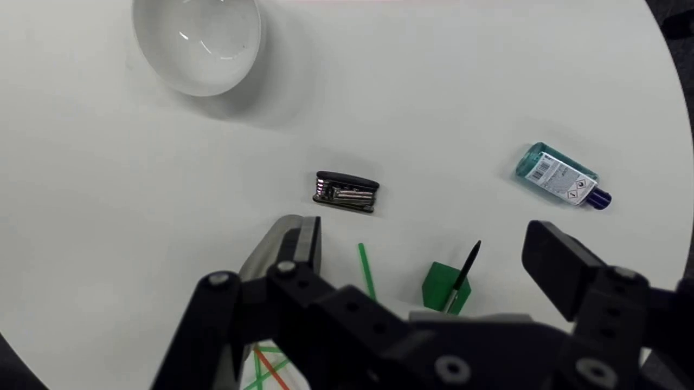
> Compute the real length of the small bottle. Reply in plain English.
About 4.7 inches.
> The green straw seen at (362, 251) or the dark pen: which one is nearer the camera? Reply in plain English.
The dark pen, it seems.
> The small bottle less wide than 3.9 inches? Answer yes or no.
yes
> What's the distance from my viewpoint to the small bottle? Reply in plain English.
I'd say 18.0 inches.
